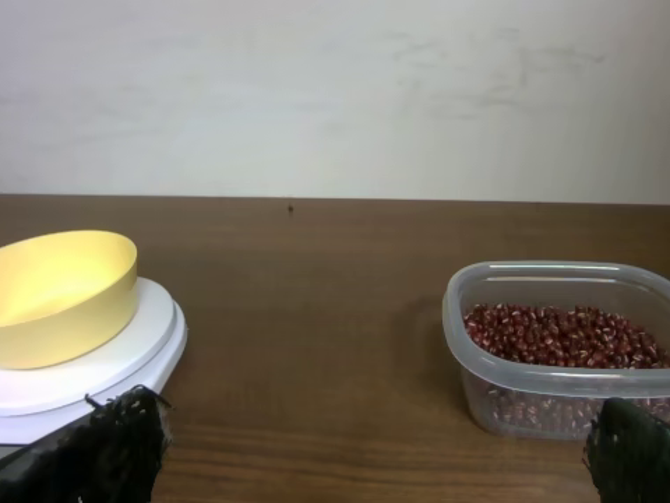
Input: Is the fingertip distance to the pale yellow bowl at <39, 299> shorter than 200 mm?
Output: no
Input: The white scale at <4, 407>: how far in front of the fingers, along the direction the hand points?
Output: 134 mm
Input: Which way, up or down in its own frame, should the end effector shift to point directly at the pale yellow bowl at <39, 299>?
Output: down
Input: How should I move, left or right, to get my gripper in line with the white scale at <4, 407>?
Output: left
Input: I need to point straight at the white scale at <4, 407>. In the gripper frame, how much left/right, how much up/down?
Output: left 228 mm, then down 127 mm
